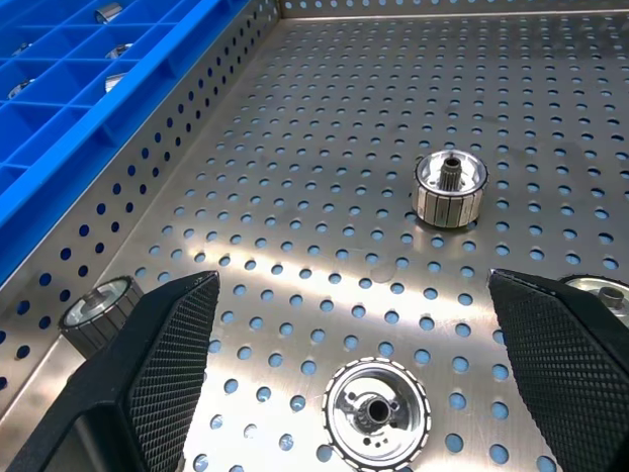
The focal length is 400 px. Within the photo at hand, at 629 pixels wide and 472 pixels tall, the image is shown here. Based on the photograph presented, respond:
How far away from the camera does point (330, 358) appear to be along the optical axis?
0.636 feet

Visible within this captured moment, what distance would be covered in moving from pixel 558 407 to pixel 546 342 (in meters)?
0.012

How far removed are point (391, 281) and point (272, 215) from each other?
0.292 ft

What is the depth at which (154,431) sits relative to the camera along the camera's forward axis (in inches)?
2.49

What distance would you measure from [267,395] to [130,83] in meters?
0.220

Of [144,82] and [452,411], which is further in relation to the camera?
[144,82]

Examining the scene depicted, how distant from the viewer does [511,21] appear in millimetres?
378

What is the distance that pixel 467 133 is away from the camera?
0.932ft

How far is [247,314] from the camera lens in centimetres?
21.4

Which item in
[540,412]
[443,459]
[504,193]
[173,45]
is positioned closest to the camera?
[540,412]

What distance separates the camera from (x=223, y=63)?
346mm

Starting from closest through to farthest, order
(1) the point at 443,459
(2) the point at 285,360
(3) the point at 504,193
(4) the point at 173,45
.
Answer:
(1) the point at 443,459 → (2) the point at 285,360 → (3) the point at 504,193 → (4) the point at 173,45

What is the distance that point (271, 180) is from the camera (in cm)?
28.1

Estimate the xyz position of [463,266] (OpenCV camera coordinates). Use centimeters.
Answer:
(8.0, 1.6, 21.6)

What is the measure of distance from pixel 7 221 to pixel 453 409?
229 millimetres

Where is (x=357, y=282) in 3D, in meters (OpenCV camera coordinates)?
(0.023, 0.025, 0.218)

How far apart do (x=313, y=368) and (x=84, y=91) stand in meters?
0.267

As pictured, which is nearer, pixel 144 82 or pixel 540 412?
pixel 540 412

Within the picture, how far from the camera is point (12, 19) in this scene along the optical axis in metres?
0.381

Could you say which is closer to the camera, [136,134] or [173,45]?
[136,134]

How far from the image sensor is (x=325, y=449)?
16.8cm

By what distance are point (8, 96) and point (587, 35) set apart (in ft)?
1.627

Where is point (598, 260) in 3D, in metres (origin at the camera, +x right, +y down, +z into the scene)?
(0.147, 0.013, 0.208)
